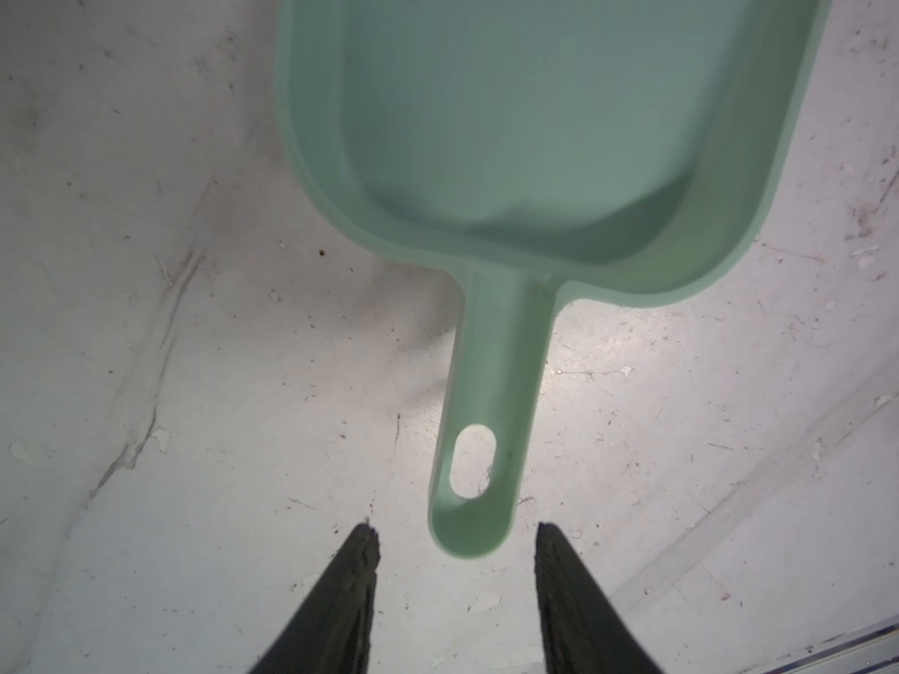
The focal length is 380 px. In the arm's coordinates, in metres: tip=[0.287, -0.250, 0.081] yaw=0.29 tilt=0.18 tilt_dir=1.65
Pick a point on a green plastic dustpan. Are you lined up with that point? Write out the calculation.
Green plastic dustpan: pixel (546, 148)
Going straight down, the gripper lands at: (449, 416)
Gap right in the image ~ 0.034 m
Gap up in the image ~ 0.095 m
Image right, in the arm's axes = (cos(yaw), sin(yaw)) = (cos(0.29), sin(0.29)) = (0.958, 0.286)
Image up, in the arm's axes = (-sin(yaw), cos(yaw)) = (-0.286, 0.958)
Move = gap right * image right + gap up * image up = 0.034 * (0.958, 0.286) + 0.095 * (-0.286, 0.958) = (0.005, 0.101) m
Goal = tip + move = (0.287, -0.250) + (0.005, 0.101) = (0.292, -0.149) m
Distance to move = sqrt(0.005**2 + 0.101**2) = 0.101 m
Lined up (within 0.02 m)? 0.101 >= 0.02, so no
